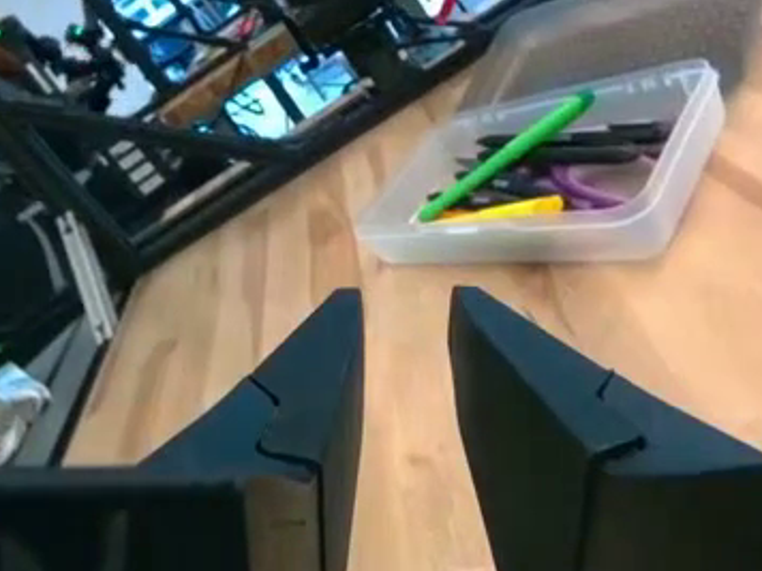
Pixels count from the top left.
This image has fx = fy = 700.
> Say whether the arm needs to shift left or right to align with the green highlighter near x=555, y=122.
I'm going with right.
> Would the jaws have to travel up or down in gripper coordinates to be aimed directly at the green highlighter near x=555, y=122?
The gripper should go down.
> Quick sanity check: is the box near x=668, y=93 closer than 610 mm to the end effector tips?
yep
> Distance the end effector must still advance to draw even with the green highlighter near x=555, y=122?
13.4 in.
